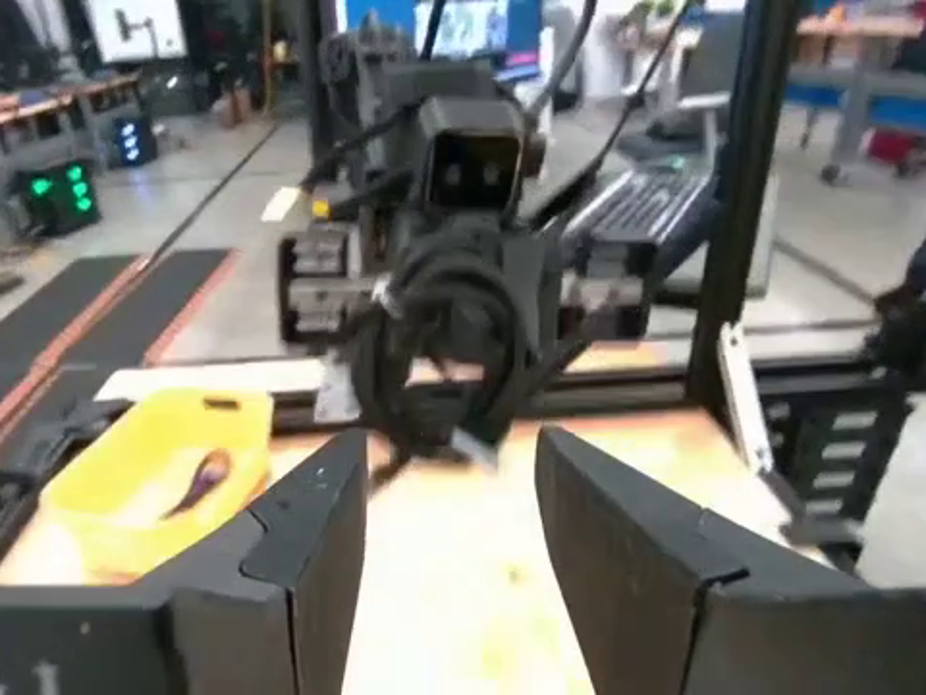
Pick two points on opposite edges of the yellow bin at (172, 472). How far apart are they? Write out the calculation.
True span: about 21.9 cm
Edges: (79, 544), (267, 394)
Apparent span = sqrt((267 - 79)^2 + (544 - 394)^2) = 241 px
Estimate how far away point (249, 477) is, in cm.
60.1
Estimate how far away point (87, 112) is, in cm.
501.4
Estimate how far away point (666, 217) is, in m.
0.987
